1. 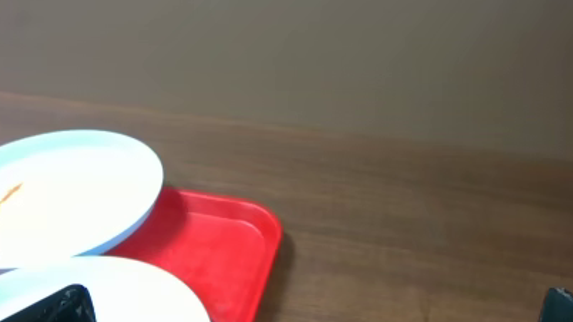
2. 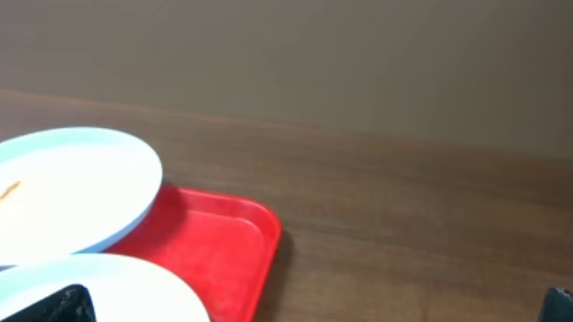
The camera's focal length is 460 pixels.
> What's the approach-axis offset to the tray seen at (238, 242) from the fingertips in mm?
249 millimeters.
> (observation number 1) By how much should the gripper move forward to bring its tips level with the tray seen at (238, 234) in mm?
262 millimeters.
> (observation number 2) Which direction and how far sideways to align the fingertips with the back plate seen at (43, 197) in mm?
Left 247 millimeters.
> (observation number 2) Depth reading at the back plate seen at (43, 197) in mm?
412 millimeters.
